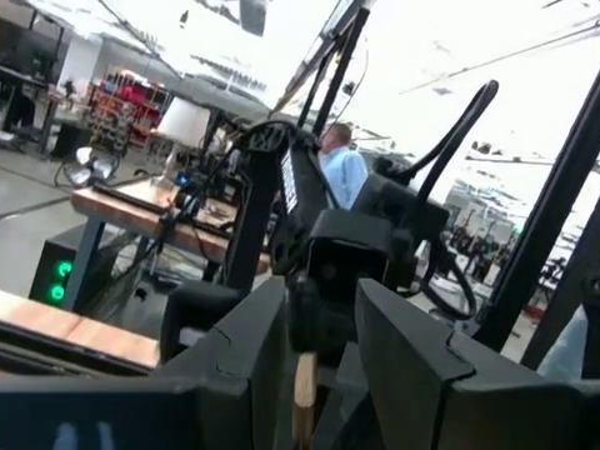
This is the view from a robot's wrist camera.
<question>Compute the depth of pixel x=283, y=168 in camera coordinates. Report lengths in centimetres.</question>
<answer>Somewhere near 47.5 centimetres.</answer>
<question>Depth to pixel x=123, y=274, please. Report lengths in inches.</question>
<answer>Estimated at 89.5 inches.</answer>
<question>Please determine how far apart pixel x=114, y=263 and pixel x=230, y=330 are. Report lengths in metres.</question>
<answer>2.330 metres</answer>
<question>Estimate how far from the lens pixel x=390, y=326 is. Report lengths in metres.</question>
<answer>It's roughly 0.080 metres from the lens.</answer>
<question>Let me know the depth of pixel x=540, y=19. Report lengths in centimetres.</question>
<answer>I'd estimate 359.7 centimetres.</answer>
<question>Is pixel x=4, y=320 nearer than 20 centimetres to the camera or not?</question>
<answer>nope</answer>
